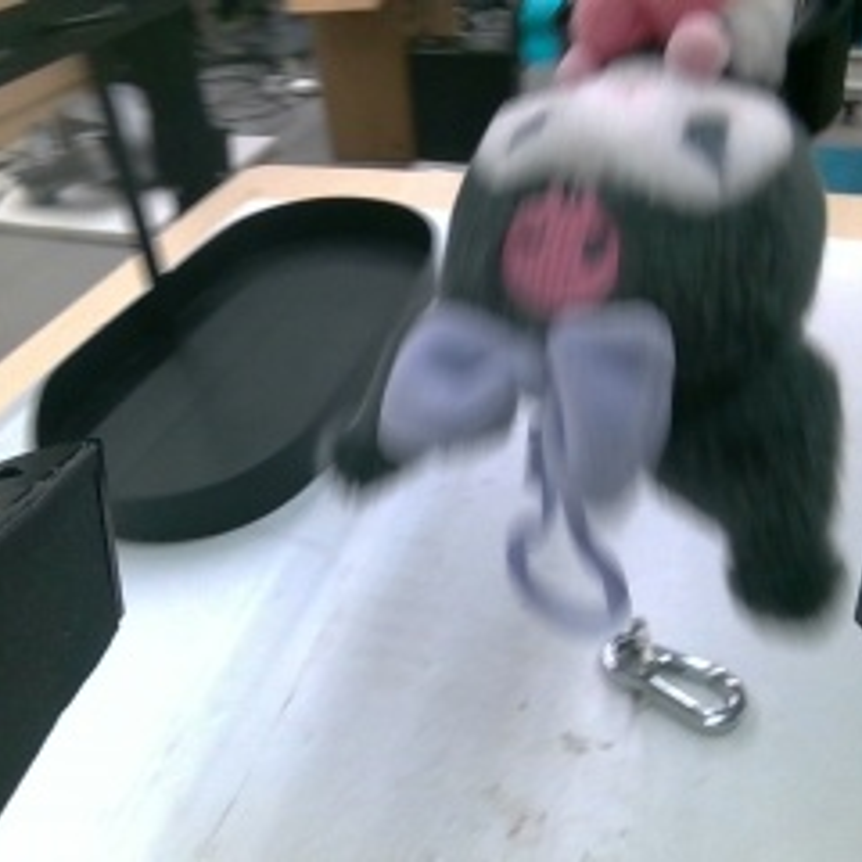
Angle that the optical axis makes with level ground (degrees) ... 40
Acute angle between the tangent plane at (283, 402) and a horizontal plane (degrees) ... 0
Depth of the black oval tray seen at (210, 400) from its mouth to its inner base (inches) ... 1.1
